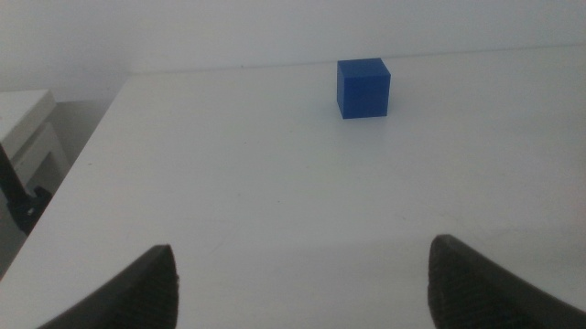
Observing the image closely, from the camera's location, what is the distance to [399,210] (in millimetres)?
344

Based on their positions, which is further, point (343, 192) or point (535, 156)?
point (535, 156)

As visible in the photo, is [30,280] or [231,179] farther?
[231,179]

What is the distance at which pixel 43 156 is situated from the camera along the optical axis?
573mm

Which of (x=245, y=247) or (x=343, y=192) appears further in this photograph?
(x=343, y=192)

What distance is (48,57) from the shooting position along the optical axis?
1.911ft

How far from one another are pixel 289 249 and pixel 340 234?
1.64 inches

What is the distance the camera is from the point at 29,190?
54.4 cm

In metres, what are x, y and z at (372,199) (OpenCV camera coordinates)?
(0.069, 0.031, 0.356)

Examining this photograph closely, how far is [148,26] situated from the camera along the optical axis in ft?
1.868

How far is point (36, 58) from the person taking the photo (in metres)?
0.583

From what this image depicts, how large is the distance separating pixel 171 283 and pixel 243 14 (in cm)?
51.3

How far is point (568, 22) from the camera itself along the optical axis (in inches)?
23.83

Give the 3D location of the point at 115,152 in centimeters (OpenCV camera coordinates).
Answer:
(-18.7, -1.3, 44.2)

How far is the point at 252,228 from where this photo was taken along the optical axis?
336 millimetres

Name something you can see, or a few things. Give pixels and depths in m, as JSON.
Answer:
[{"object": "blue cube", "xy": [363, 89], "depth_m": 0.444}]

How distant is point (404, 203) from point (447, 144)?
0.107 m

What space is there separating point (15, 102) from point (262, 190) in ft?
1.320
